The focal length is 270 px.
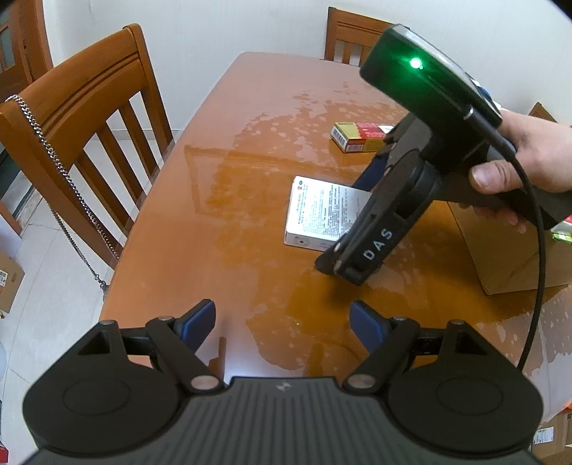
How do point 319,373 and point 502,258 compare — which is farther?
point 502,258

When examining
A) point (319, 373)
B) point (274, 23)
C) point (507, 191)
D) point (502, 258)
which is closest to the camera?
point (507, 191)

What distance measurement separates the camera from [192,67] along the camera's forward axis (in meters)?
1.061

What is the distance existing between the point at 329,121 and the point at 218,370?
1.170 feet

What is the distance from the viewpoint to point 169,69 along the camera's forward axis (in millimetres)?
1063

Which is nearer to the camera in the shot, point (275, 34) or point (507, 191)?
point (507, 191)

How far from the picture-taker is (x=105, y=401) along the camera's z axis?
4.3 centimetres

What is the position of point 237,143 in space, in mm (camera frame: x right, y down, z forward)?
(-56, -120, 313)

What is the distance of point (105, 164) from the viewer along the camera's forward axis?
125.9 cm

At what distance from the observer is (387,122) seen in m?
0.398

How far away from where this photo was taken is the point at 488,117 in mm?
86

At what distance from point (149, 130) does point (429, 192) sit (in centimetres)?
168.6

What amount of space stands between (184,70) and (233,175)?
1.203 meters

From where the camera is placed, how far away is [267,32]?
2.987ft

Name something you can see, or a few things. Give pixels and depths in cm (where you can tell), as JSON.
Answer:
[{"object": "metal chain", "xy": [64, 172]}, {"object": "brown cardboard box", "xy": [501, 250], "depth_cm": 20.3}]

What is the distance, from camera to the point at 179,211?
24.4 centimetres

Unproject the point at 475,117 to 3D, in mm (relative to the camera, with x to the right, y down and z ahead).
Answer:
(85, -54, 85)

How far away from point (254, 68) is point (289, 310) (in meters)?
0.507
